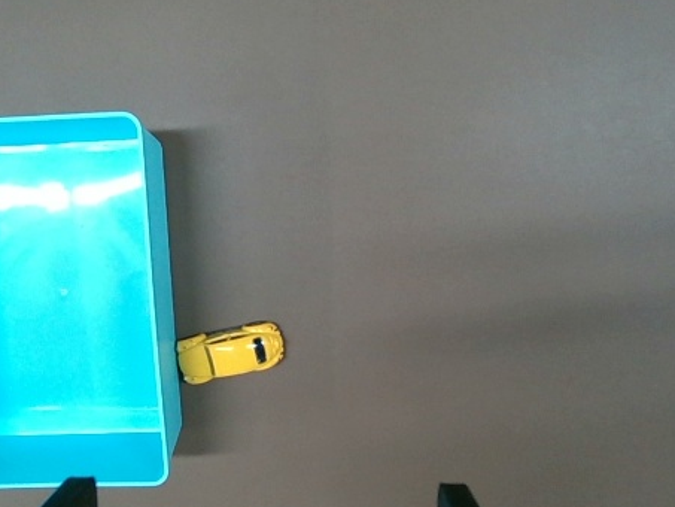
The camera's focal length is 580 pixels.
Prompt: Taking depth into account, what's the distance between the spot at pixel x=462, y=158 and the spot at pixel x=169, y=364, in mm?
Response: 344 mm

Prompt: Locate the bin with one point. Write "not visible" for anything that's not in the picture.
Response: x=15, y=297

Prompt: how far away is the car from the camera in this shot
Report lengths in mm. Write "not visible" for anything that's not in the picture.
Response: 552 mm

